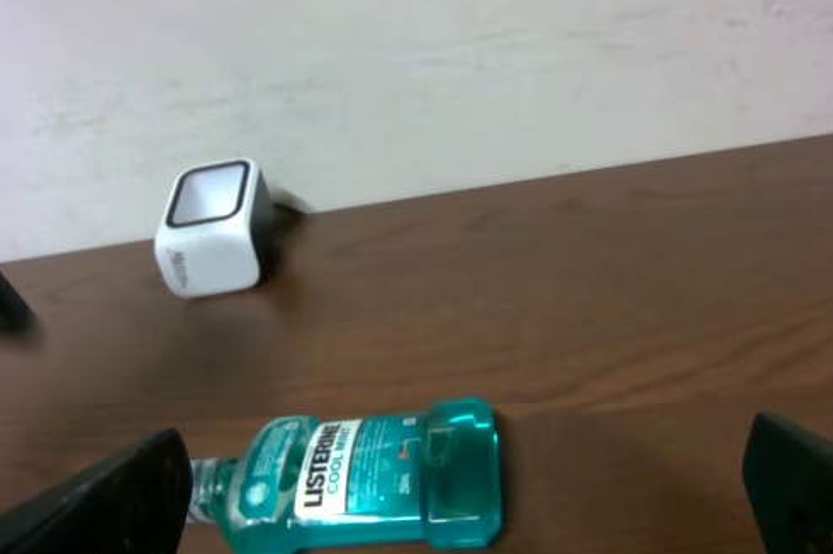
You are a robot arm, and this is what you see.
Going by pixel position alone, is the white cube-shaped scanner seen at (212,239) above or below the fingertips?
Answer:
In the 2D image, the white cube-shaped scanner seen at (212,239) is above the fingertips.
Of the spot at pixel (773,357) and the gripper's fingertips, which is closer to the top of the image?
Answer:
The spot at pixel (773,357) is closer to the top edge than the gripper's fingertips.
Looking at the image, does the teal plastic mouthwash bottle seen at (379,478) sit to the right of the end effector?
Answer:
No
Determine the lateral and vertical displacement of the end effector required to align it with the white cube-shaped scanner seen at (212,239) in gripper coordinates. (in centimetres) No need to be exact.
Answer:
Move the gripper 21 centimetres to the left and 10 centimetres down.
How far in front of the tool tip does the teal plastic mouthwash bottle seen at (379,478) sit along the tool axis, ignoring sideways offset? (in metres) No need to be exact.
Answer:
Close to 0.12 metres.
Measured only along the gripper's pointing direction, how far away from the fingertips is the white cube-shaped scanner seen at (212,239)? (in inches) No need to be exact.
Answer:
Roughly 14 inches ahead of the tips.
